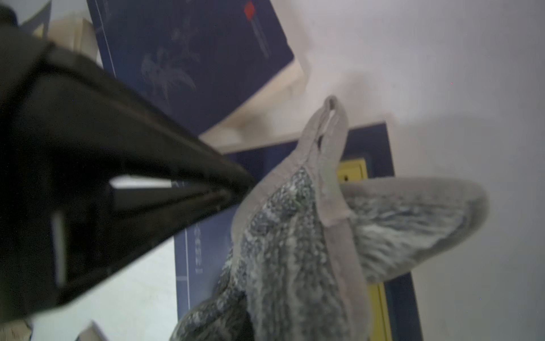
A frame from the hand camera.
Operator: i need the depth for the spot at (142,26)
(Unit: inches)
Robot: Estimated at 5.6 inches.
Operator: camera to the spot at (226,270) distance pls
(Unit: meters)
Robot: Maybe 0.109 meters.
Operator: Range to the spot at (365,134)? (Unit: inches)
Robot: Around 4.0 inches.
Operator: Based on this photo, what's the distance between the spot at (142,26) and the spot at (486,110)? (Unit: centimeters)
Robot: About 22.7 centimeters.
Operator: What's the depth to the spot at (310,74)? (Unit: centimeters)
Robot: The depth is 12.7 centimeters.
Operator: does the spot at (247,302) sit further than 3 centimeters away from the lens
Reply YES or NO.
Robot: YES
